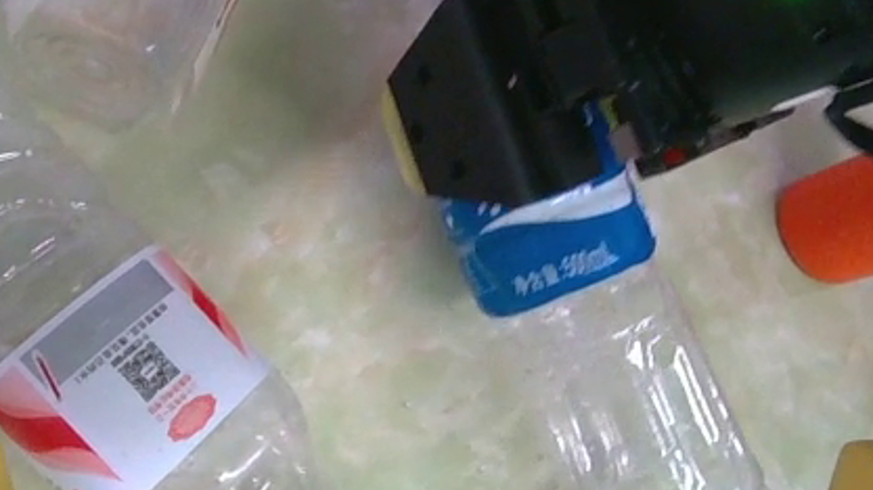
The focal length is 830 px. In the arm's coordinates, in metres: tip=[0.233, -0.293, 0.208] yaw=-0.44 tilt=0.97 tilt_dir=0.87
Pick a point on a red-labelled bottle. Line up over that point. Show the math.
Red-labelled bottle: pixel (126, 394)
Going straight down, the gripper lands at: (234, 483)
Offset right in the picture ~ -0.030 m
Offset up in the picture ~ 0.019 m
Picture right, in the arm's axes = (cos(yaw), sin(yaw)) = (cos(-0.44), sin(-0.44)) = (0.905, -0.426)
Picture up, in the arm's axes = (-sin(yaw), cos(yaw)) = (0.426, 0.905)
Move = offset right * picture right + offset up * picture up = -0.030 * (0.905, -0.426) + 0.019 * (0.426, 0.905) = (-0.019, 0.030) m
Target = tip + move = (0.233, -0.293) + (-0.019, 0.030) = (0.214, -0.263) m
Distance to move = sqrt((-0.019)**2 + 0.030**2) = 0.036 m
Lined up before the move (within 0.02 m)? 0.036 >= 0.02, so no
